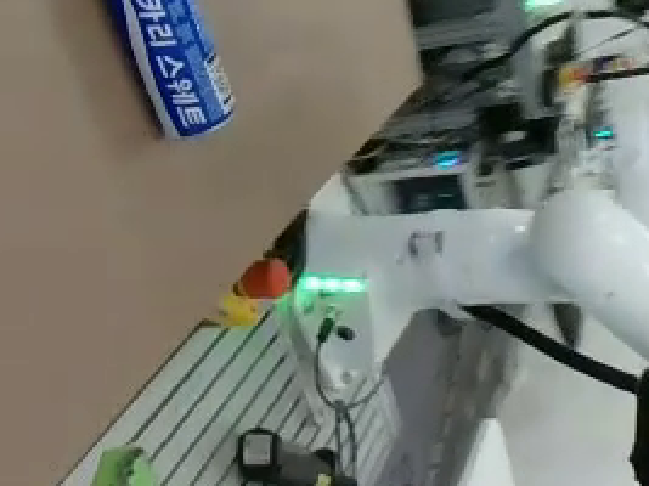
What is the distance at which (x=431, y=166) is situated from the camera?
2862 mm

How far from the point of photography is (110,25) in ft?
1.745

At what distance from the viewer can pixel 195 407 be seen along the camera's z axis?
0.834 m

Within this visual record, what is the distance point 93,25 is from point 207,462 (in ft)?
1.574

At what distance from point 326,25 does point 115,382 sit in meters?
0.442

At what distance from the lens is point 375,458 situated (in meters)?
1.198

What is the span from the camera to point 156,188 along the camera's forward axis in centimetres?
57.1

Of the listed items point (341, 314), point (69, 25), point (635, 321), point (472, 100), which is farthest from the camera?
point (472, 100)

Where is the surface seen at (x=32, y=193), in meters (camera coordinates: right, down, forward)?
(-0.162, -0.026, 0.466)

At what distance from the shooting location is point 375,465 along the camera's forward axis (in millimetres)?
1195

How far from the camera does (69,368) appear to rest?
0.488m

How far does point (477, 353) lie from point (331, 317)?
9.502ft

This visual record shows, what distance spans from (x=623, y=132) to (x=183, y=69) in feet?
8.067

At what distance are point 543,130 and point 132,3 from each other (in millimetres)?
2357

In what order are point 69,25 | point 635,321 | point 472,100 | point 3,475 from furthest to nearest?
point 472,100 > point 635,321 > point 69,25 > point 3,475

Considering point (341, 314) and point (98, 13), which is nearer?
point (98, 13)

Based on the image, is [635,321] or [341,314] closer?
[635,321]

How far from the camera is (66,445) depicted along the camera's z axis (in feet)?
1.573

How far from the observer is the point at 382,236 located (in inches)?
40.05

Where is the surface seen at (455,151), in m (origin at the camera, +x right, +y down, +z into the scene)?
(0.424, -0.297, 2.817)

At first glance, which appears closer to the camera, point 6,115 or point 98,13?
point 6,115

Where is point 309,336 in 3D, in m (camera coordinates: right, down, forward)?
(-0.018, 0.109, 1.017)

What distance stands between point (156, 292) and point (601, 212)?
495mm
